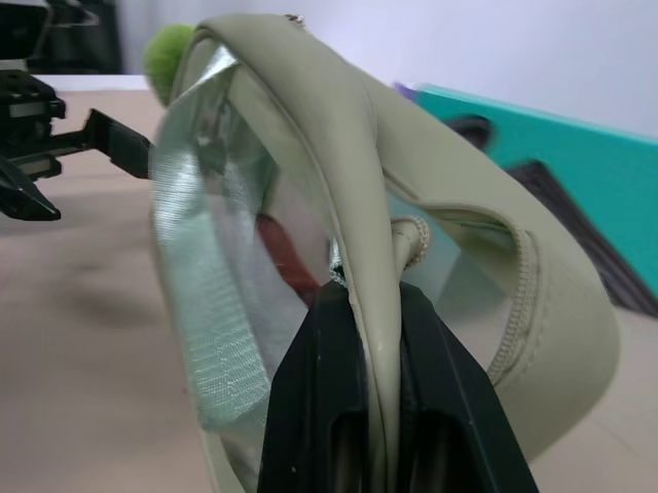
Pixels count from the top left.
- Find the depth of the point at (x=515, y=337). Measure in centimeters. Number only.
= 8
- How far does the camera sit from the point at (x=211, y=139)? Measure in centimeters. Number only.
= 18
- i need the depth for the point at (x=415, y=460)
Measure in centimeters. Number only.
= 6
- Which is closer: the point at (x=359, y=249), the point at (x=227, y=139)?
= point at (x=359, y=249)
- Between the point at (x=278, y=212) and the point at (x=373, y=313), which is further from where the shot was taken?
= point at (x=278, y=212)
